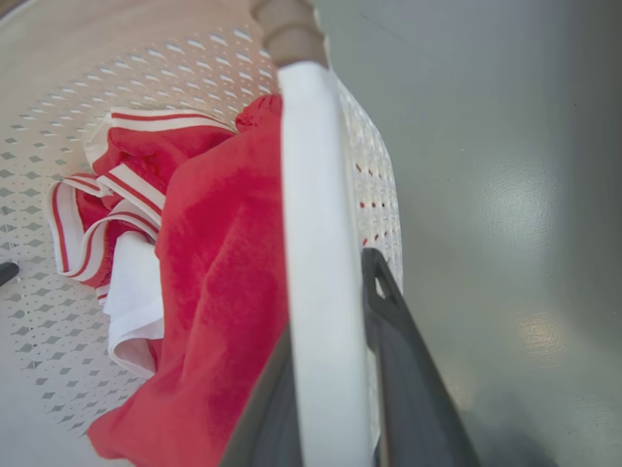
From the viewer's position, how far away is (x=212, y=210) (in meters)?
0.145

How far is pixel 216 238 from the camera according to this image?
146 mm

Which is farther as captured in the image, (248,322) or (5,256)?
(5,256)

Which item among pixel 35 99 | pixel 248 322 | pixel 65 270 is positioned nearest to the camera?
pixel 248 322

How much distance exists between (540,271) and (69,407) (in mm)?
342

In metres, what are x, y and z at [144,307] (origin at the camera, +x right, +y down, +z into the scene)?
(-0.102, 0.046, 0.202)

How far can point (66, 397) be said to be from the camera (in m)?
0.225

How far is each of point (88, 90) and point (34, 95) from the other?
0.092ft

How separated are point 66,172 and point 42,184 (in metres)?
0.018

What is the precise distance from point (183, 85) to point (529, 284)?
0.863 feet

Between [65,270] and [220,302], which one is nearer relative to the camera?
[220,302]

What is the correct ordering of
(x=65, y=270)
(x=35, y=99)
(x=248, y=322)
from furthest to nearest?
(x=65, y=270), (x=35, y=99), (x=248, y=322)

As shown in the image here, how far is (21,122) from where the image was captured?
20.0cm

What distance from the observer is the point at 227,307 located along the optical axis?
0.125 meters

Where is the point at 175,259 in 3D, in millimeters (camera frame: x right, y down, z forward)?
(-62, 12, 150)

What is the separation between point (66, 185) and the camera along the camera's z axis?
0.248m

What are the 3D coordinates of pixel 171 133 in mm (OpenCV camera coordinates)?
(-89, -64, 208)

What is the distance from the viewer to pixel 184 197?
14.8 centimetres

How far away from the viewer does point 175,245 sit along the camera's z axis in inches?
5.90

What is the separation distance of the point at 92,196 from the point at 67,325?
97 mm

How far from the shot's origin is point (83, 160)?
0.243m

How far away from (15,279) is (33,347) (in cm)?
5.0

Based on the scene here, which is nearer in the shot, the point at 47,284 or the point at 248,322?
the point at 248,322
